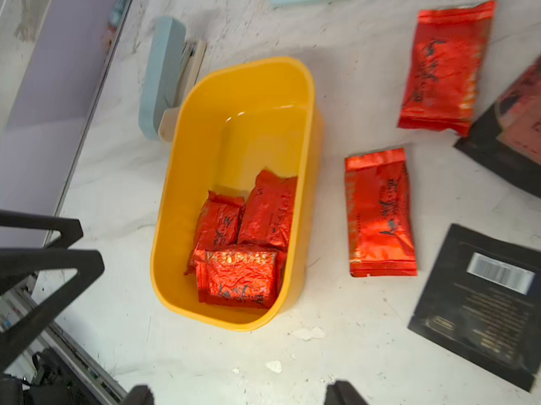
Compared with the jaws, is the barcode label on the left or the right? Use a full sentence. Horizontally, the barcode label is offset from the gripper to the right.
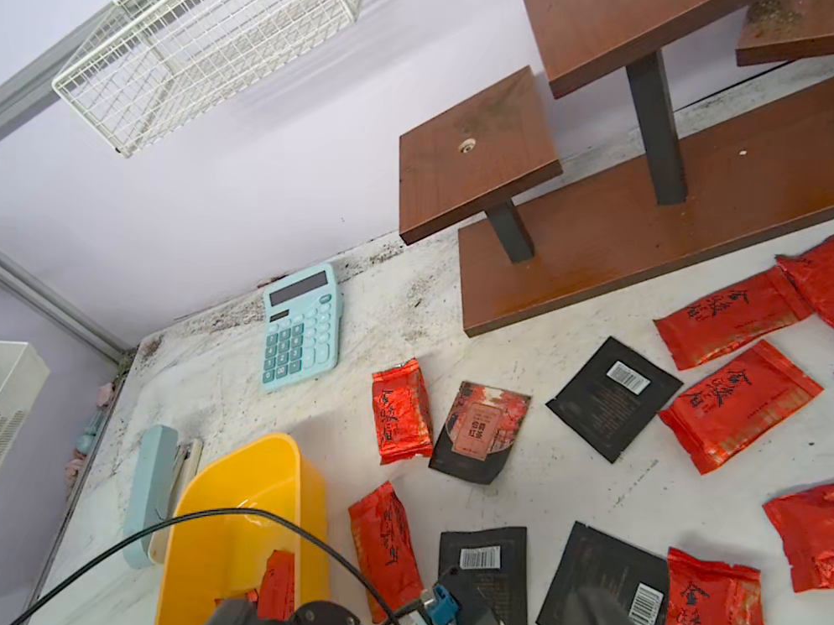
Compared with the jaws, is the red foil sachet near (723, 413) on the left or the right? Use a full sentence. Horizontally, the red foil sachet near (723, 413) is offset from the gripper to the right.
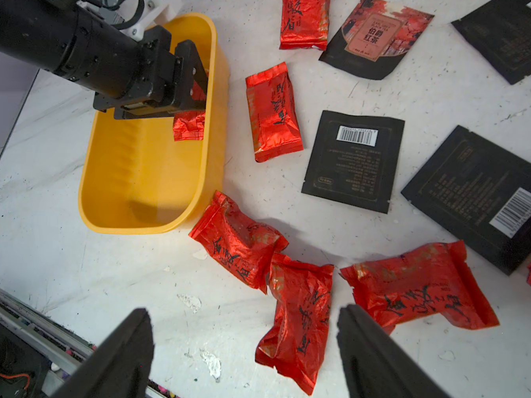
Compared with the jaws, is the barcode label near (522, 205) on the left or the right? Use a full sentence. Horizontally, the barcode label near (522, 205) is offset from the gripper to the right.
